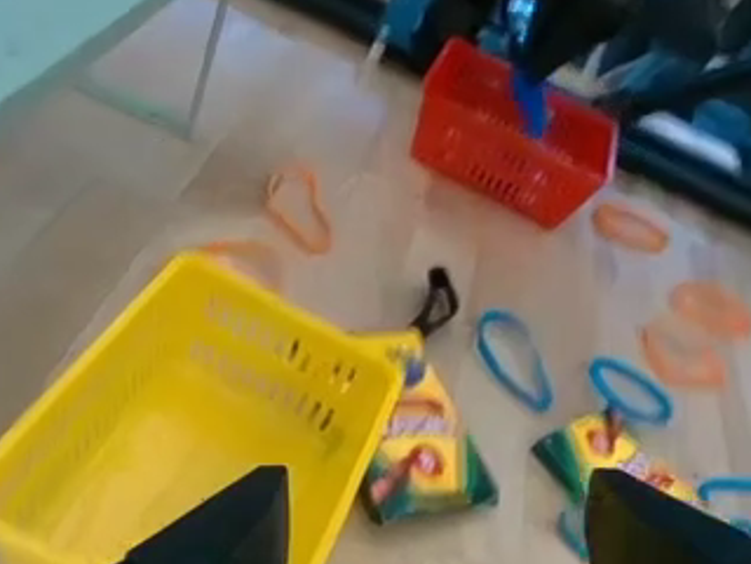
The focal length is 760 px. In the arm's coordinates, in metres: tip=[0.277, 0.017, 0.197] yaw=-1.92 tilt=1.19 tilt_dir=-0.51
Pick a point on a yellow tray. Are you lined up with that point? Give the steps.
Yellow tray: pixel (221, 384)
Going straight down, the gripper lands: below the picture
Error right in the picture ≈ -0.013 m
Error up in the picture ≈ 0.195 m
Picture right, in the arm's axes = (cos(yaw), sin(yaw)) = (cos(-1.92), sin(-1.92)) = (-0.342, -0.940)
Picture up, in the arm's axes = (-sin(yaw), cos(yaw)) = (0.940, -0.342)
Move = error right · picture right + error up · picture up = -0.013 · (-0.342, -0.940) + 0.195 · (0.940, -0.342) = (0.188, -0.054) m
Goal = tip + move = (0.277, 0.017) + (0.188, -0.054) = (0.465, -0.037) m
Distance to move = √(0.188² + (-0.054)²) = 0.196 m
Lined up (within 0.02 m)? 0.196 ≥ 0.02, so no
